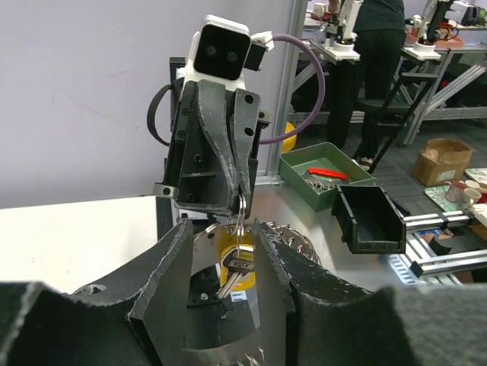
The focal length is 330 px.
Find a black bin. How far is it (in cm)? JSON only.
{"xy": [370, 220], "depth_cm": 80.6}
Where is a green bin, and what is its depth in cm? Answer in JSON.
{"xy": [321, 155], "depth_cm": 102.4}
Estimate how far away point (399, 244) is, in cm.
70.8
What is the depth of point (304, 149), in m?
0.988
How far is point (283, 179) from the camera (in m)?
0.940
